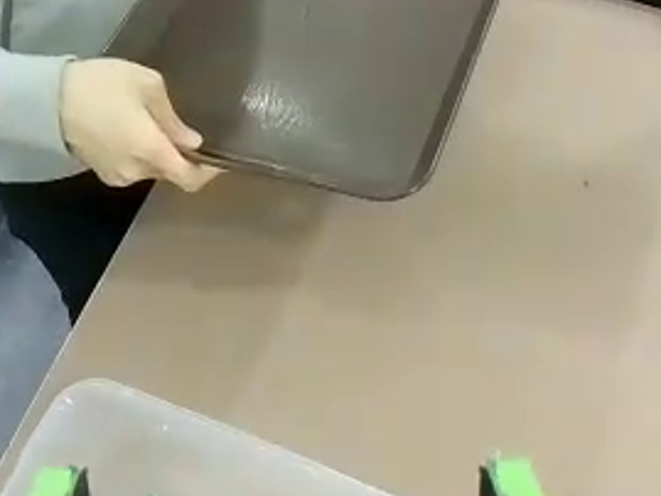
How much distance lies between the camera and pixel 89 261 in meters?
1.012

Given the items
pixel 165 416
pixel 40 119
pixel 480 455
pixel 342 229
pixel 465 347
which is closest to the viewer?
pixel 40 119

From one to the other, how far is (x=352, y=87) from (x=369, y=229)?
19.2 cm

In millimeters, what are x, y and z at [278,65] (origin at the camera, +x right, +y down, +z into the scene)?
(-41, -146, 697)

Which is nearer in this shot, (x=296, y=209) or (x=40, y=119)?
(x=40, y=119)

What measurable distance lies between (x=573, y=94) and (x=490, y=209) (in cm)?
17.5

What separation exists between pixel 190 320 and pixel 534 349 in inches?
12.13

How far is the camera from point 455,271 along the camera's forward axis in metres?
0.806

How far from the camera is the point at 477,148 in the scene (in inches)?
34.37

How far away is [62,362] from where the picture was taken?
0.778 metres

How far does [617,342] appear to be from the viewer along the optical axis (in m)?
0.764

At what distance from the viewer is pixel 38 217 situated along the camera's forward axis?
939mm

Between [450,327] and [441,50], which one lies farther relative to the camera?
[450,327]

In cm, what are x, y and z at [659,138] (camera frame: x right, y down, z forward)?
(34.2, -11.1, 87.3)

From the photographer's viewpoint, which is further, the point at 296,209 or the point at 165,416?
the point at 296,209

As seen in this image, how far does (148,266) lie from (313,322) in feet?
0.547

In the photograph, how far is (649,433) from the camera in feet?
2.365

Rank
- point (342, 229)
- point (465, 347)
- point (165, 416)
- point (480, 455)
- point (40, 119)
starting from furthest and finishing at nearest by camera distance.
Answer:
1. point (342, 229)
2. point (465, 347)
3. point (480, 455)
4. point (165, 416)
5. point (40, 119)

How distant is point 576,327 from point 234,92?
1.196 ft

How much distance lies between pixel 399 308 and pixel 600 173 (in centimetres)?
25.3

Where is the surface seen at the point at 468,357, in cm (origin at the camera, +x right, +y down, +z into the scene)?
(12.0, 9.5, 76.3)

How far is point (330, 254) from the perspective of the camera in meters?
0.821

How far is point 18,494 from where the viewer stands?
0.624m
